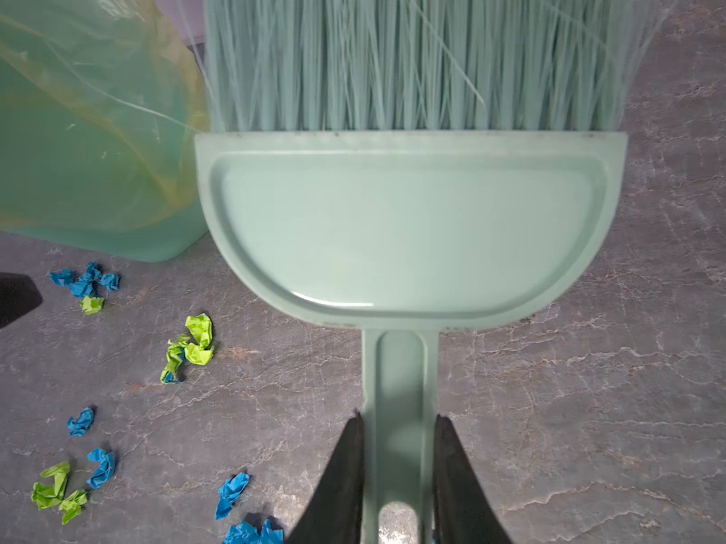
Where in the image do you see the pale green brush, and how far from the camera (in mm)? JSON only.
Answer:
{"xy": [403, 225], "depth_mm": 86}

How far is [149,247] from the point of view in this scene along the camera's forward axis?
350 mm

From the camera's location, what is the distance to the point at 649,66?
234mm

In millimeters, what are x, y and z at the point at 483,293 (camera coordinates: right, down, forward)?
(35, 6, 84)

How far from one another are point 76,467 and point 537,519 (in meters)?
0.46

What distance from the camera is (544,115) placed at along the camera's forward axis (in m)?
0.08

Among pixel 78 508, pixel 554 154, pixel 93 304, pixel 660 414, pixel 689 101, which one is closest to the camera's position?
pixel 554 154

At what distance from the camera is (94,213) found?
0.27 metres

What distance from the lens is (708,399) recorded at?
178 millimetres

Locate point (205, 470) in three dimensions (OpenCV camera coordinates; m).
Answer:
(-0.145, 0.173, 0.310)

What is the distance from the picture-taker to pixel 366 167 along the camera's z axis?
8.6 cm

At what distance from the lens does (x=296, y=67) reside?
0.296 feet

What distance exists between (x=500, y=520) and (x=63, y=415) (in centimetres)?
47.9

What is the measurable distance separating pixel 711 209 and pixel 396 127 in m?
0.27

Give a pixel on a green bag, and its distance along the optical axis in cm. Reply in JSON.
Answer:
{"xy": [50, 141], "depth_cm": 21.9}

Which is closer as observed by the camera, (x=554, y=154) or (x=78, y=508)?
(x=554, y=154)

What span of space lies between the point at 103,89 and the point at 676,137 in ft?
1.36

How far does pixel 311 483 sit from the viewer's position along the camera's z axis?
0.27 metres

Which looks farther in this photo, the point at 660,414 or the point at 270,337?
the point at 270,337
